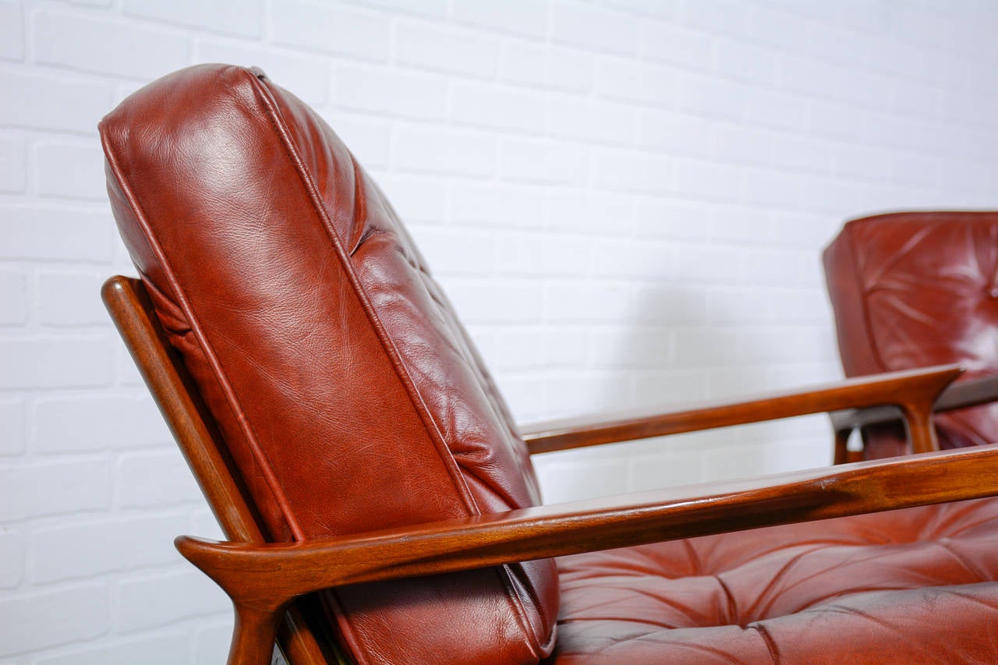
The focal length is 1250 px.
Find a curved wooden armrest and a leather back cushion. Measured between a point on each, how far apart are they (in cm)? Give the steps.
Curved wooden armrest: pixel (759, 409), depth ≈ 137.0 cm
Leather back cushion: pixel (324, 352), depth ≈ 95.6 cm
Gap across the image ≈ 42.4 cm
Depth gap = 137.0 − 95.6 = 41.4 cm
Straight-line distance = √(gap across the image² + depth gap²) = √(42.4² + 41.4²) = 59.3 cm
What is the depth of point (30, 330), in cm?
149.9
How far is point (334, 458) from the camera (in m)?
0.960
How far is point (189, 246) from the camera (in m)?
0.956
